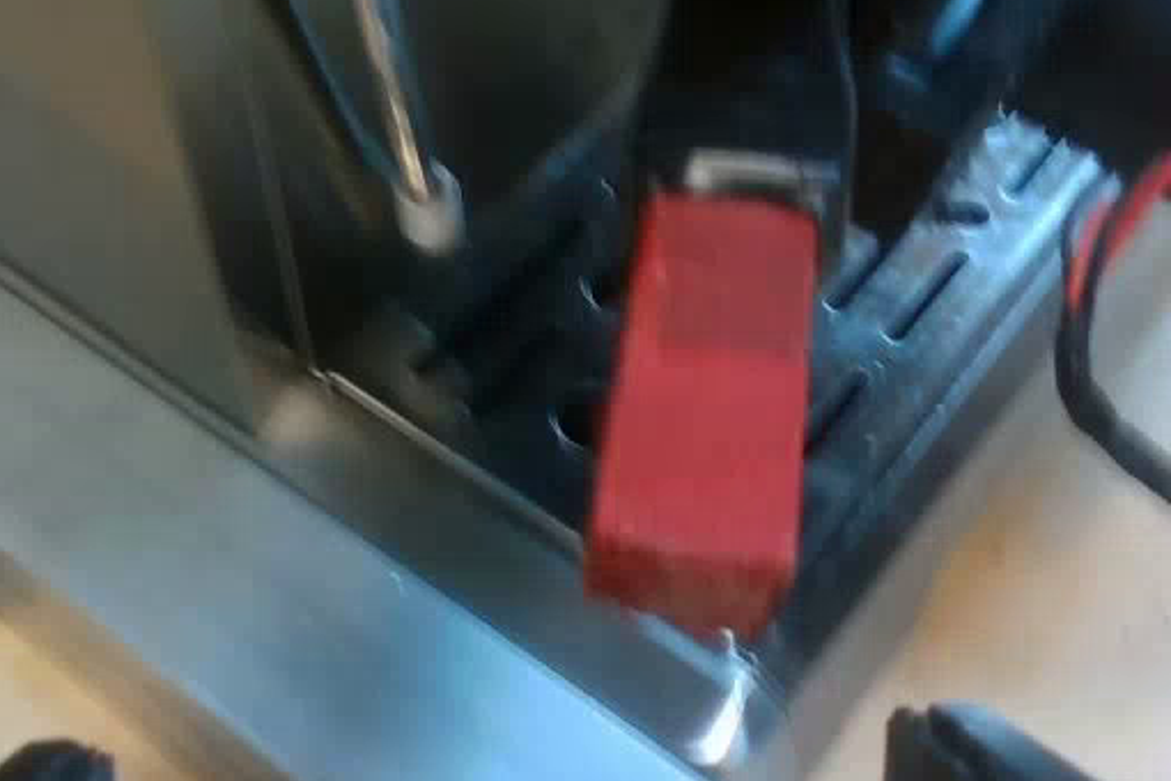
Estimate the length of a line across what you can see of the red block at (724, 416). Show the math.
Actual size ≈ 2.0 cm
Edge pixels: (612, 404), (803, 425)
Size in the image = sqrt((803 - 612)^2 + (425 - 404)^2) = 192 px
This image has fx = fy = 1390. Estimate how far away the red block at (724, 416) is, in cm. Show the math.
Distance = focal length * actual size / size in the image = 1390 * 2.0 / 192 = 14.5 cm
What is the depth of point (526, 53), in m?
0.320
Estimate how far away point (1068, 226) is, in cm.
34.6
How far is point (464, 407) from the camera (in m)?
0.311
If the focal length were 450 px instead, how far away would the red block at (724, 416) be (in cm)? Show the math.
Distance = focal length * actual size / size in the image = 450 * 2.0 / 192 = 4.7 cm
